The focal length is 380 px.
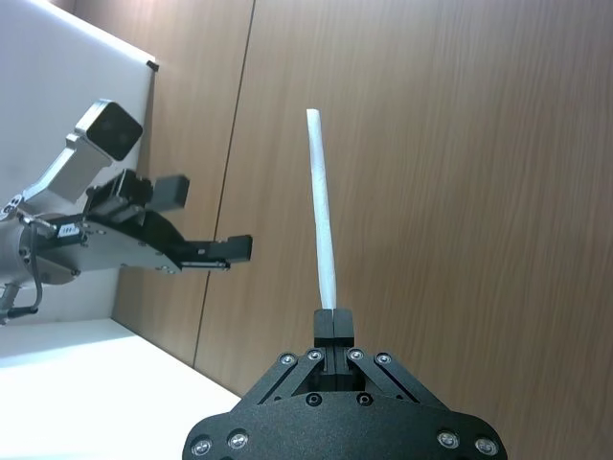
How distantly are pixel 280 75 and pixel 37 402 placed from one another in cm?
67.3

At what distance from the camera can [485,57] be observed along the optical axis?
473mm

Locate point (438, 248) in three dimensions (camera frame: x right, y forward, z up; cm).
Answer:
(17.1, 49.3, -2.4)

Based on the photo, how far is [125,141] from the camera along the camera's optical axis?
34.3 cm

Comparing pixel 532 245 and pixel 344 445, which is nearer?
pixel 344 445

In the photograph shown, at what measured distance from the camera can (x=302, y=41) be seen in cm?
66.0

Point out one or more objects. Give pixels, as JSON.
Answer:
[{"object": "straw", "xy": [325, 220]}]

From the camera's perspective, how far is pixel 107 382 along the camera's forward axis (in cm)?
66.5

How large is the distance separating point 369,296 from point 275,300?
183 mm

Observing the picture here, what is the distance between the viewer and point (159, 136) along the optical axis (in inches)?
36.09

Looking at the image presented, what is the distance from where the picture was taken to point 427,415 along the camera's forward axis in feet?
0.353

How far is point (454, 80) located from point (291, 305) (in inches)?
16.41

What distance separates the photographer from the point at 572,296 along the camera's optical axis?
0.401 metres

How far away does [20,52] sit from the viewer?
29.06 inches

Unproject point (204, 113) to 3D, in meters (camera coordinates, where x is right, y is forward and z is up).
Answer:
(-0.225, 0.814, 0.253)

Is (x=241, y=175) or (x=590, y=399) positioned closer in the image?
(x=590, y=399)

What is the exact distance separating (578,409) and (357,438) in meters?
0.418

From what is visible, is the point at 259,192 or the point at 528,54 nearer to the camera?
the point at 528,54
